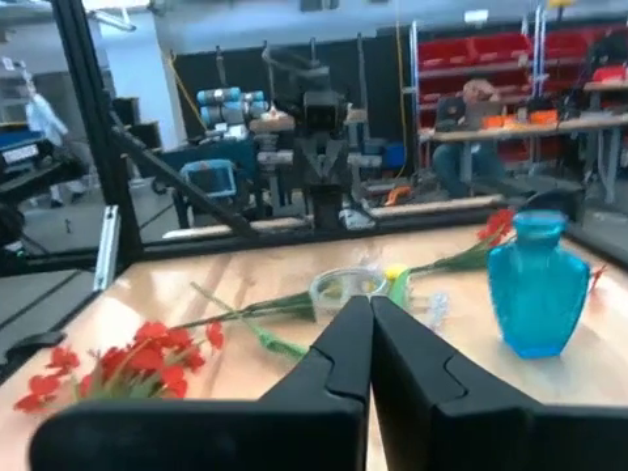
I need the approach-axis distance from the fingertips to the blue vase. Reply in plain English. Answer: 8.9 in ahead.
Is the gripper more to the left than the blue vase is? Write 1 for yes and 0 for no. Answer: 1
